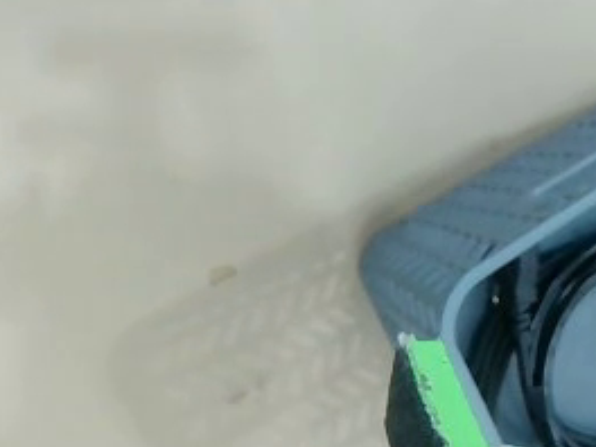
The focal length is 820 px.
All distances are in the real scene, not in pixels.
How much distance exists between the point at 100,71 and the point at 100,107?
1.5 cm

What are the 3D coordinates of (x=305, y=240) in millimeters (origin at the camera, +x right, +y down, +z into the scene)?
(3, 8, 370)

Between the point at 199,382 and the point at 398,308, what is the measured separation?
0.332 ft

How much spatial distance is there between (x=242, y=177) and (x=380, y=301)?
0.081 m

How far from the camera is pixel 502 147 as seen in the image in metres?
0.384

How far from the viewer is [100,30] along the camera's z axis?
33.9cm

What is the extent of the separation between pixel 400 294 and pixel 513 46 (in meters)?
0.143

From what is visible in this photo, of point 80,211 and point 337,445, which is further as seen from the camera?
point 337,445

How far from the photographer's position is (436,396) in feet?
0.380

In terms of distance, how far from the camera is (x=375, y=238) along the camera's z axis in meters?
0.376

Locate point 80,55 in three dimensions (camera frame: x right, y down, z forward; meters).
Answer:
(-0.095, -0.070, 0.339)

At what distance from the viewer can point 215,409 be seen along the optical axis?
14.64 inches

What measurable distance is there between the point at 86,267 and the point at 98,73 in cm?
8.4

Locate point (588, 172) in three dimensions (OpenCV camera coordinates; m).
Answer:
(0.113, -0.019, 0.305)

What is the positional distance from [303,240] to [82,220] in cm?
9.9

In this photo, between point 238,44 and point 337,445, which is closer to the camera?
point 238,44

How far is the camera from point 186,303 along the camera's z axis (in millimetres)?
363

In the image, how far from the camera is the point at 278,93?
14.10 inches

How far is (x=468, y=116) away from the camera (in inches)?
14.87

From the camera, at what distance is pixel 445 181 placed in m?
0.380
